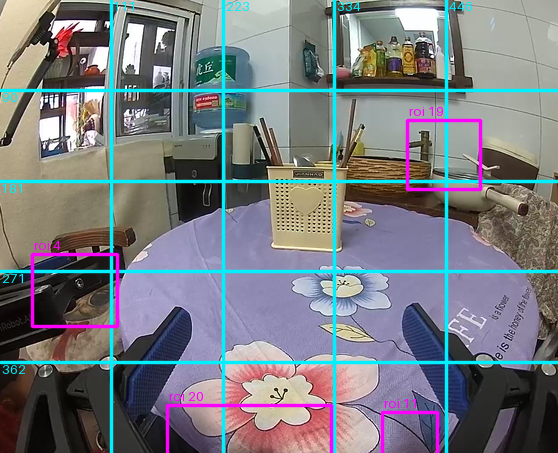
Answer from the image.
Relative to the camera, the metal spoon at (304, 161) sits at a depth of 46 centimetres.
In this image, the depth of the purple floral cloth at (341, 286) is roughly 36 centimetres.
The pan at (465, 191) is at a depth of 71 centimetres.
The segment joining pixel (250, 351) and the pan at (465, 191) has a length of 83 centimetres.
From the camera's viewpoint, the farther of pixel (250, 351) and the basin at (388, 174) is the basin at (388, 174).
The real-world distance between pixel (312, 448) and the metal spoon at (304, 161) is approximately 43 centimetres.
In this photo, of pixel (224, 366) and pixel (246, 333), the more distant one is pixel (246, 333).
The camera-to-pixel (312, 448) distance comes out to 14 centimetres.
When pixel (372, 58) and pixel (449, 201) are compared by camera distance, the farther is pixel (372, 58).
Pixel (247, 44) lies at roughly 110 centimetres from the camera.
